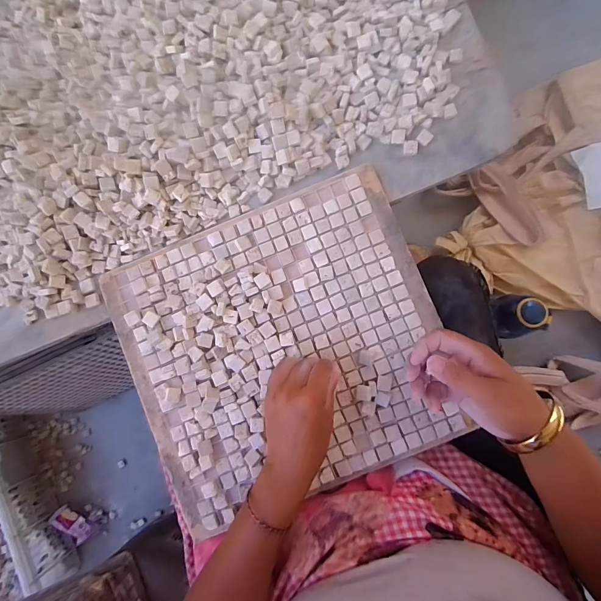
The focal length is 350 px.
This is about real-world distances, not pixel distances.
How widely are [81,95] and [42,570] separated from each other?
0.938 metres

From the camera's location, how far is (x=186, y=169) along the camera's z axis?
0.415 m

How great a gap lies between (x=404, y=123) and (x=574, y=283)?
674 millimetres

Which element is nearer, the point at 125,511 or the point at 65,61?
the point at 65,61

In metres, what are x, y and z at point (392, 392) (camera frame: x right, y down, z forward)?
(0.102, 0.101, 0.386)

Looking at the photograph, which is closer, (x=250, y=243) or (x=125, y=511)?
(x=250, y=243)

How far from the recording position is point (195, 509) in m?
0.397

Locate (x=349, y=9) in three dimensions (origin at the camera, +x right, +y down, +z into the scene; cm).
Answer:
(6.0, -35.6, 42.9)

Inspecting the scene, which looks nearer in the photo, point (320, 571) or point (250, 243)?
point (320, 571)

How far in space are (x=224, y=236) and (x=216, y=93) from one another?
160mm

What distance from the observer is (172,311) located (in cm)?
41.4

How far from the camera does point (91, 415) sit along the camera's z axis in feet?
2.947

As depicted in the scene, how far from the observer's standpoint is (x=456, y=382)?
30.5 centimetres

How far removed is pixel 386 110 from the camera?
16.24 inches

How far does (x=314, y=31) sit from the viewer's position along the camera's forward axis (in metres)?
0.412

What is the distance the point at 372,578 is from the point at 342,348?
8.13 inches

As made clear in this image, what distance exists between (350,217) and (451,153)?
0.461 ft

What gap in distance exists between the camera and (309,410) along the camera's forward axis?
1.043ft

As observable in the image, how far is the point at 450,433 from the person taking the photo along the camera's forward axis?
15.05 inches

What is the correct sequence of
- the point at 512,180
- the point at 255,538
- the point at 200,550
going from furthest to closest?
1. the point at 512,180
2. the point at 200,550
3. the point at 255,538

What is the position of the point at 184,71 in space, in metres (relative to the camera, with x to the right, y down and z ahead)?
(-0.135, -0.266, 0.407)

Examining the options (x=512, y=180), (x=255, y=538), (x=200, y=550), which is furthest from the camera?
(x=512, y=180)

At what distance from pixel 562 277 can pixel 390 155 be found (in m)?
0.644
